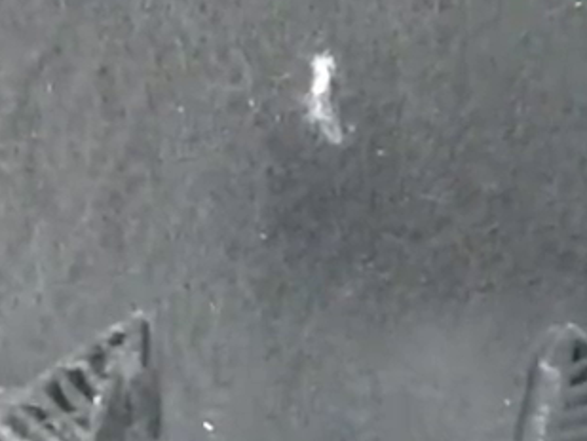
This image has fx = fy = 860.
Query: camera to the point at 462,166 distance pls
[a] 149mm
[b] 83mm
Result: a
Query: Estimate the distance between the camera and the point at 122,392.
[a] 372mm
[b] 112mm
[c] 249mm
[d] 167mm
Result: b
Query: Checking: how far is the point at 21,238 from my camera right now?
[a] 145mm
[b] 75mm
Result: a
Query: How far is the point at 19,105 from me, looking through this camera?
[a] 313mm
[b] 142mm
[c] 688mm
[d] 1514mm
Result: b
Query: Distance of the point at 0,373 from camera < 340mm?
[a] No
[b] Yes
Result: b
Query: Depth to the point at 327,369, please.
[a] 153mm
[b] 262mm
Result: a
